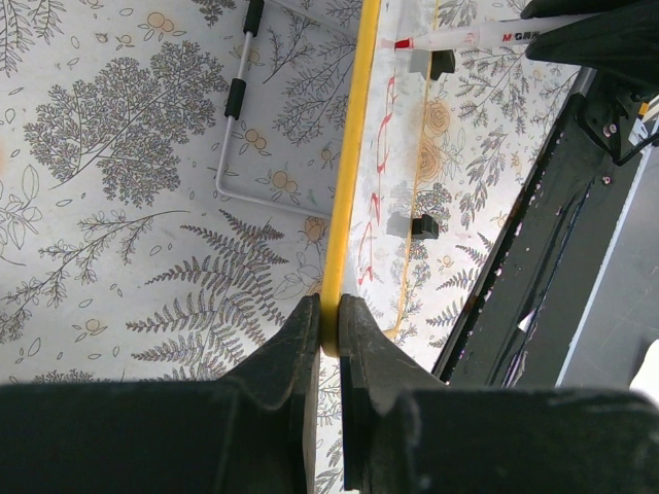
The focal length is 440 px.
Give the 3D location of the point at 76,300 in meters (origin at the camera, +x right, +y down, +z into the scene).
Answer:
(-0.154, 0.032, 0.272)

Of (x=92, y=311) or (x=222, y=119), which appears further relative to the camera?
(x=222, y=119)

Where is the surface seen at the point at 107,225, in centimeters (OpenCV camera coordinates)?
(-13.9, -1.3, 28.0)

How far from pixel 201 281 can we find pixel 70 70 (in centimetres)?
15.3

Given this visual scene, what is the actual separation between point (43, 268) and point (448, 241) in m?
0.301

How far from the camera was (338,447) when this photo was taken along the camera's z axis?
51 millimetres

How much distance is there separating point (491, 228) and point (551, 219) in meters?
0.078

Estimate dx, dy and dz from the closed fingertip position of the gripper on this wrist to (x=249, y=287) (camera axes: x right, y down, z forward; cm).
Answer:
(-5.8, 0.8, 16.5)

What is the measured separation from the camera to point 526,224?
42.4 cm

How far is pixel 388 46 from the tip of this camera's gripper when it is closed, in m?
0.104

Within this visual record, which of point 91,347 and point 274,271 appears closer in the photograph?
point 91,347

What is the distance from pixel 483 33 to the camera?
0.182 metres

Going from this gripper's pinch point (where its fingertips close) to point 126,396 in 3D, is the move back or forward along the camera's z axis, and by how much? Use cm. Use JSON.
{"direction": "back", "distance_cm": 11.5}

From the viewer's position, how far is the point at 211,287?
0.998 feet

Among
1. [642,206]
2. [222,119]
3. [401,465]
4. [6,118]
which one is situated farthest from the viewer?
[642,206]

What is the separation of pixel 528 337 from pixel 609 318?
12.2cm

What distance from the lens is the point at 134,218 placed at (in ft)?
0.942

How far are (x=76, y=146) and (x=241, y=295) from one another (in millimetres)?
139

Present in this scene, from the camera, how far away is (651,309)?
497 mm

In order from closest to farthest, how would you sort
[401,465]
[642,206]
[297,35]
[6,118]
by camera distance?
[401,465], [6,118], [297,35], [642,206]

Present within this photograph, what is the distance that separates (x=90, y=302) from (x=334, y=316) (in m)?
0.210

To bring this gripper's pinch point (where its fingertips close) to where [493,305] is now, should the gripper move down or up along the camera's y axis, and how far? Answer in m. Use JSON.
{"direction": "down", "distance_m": 0.034}

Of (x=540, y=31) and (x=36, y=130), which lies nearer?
(x=540, y=31)

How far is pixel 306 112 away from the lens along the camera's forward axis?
0.337m

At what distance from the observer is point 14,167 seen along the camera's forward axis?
263 mm

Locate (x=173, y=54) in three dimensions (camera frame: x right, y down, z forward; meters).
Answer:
(-0.105, -0.130, 0.300)

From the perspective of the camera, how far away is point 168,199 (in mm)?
295
